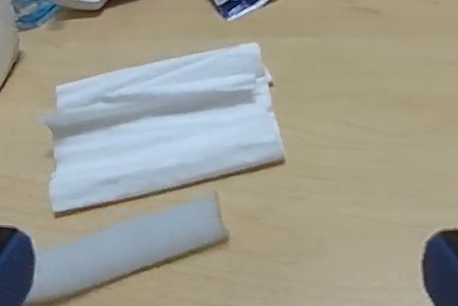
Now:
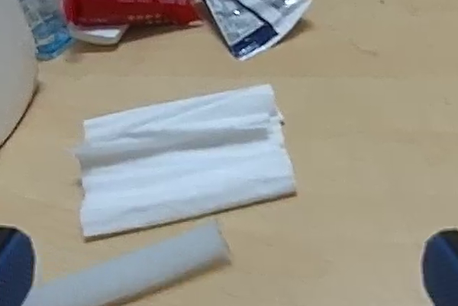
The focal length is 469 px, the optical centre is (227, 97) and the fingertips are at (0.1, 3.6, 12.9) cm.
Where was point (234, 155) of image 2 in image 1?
[216, 120]
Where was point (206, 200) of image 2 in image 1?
[183, 169]
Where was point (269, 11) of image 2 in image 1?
out of view
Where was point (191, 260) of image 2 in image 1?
[182, 240]
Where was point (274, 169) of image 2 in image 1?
[259, 134]
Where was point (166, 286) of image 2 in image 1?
[152, 267]
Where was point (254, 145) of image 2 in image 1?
[238, 109]
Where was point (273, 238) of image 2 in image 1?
[259, 211]
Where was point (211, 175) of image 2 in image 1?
[190, 142]
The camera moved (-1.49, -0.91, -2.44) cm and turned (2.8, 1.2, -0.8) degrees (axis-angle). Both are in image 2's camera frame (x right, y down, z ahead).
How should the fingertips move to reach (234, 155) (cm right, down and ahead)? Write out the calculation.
Same point in image 1: (216, 120)
Lens distortion: small
Without the rotation = (216, 120) rotated by (-2.8, -1.2, 0.8) degrees = (206, 143)
Shift in x = 206 - 234 = -28 px
Pixels from centre = 206 - 227 = -21 px
Depth = (focal length × move right - pixels from centre × move ahead) / shift = (469 × (-1.49) - (-21) × (-2.44)) / (-28) = (-698.81 - 51.24) / (-28) = -750.05 / (-28) = 26.8 cm
Right of the camera = (x - centre x) × depth / focal length = (234 - 227) × 26.8 / 469 = 0.4 cm
Down from the camera = (y - centre y) × depth / focal length = (155 - 97) × 26.8 / 469 = 3.3 cm
Offset = (right, down, depth) - fingertips = (0.4, 3.3, 26.8) - (0.1, 3.6, 12.9) = (0.3, -0.3, 13.9) cm
If I closed now, would that point be between the fingertips? no
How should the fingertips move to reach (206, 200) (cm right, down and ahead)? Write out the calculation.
Same point in image 1: (183, 169)
Lens distortion: small
Without the rotation = (183, 169) rotated by (-2.8, -1.2, 0.8) degrees = (171, 192)
Shift in x = 171 - 206 = -35 px
Pixels from centre = 171 - 227 = -56 px
Depth = (focal length × move right - pixels from centre × move ahead) / shift = (469 × (-1.49) - (-56) × (-2.44)) / (-35) = (-698.81 - 136.64) / (-35) = -835.45 / (-35) = 23.9 cm
Right of the camera = (x - centre x) × depth / focal length = (206 - 227) × 23.9 / 469 = -1.1 cm
Down from the camera = (y - centre y) × depth / focal length = (200 - 97) × 23.9 / 469 = 5.2 cm
Offset = (right, down, depth) - fingertips = (-1.1, 5.2, 23.9) - (0.1, 3.6, 12.9) = (-1.2, 1.6, 11.0) cm
If I closed now, would that point be between the fingertips? no
